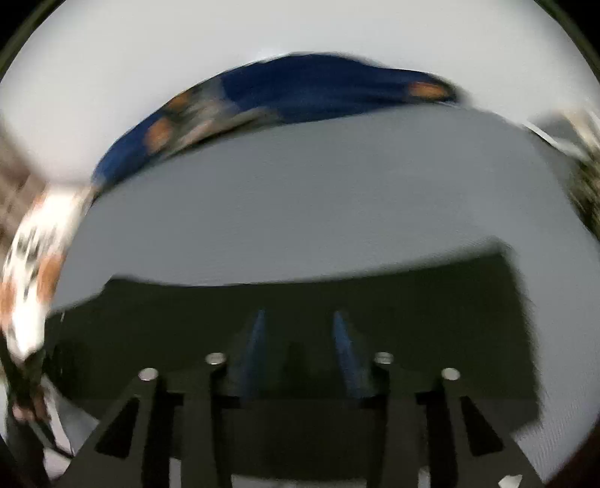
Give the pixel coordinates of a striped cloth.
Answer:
[585, 180]

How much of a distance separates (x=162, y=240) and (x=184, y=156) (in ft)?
0.769

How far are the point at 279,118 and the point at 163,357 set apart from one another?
0.388 metres

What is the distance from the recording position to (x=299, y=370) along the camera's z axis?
183 mm

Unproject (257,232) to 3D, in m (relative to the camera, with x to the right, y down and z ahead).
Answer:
(-0.050, -0.026, 0.280)

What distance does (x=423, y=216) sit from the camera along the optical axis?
229 millimetres

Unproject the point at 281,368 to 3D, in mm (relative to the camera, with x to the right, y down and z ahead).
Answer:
(-15, 101, 188)

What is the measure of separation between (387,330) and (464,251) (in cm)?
11.8

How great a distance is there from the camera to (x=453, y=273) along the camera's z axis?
19.0cm

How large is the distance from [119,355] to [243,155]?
0.386 m

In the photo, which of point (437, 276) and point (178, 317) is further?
point (178, 317)

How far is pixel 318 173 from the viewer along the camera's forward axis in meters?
0.300

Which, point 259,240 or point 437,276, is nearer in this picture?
point 437,276

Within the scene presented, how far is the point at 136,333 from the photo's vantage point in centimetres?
24.9

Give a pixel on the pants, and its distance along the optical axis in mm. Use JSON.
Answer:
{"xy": [431, 300], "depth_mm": 185}

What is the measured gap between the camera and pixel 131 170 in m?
0.431

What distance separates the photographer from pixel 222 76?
32.7 cm

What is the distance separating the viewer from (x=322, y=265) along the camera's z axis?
236 millimetres
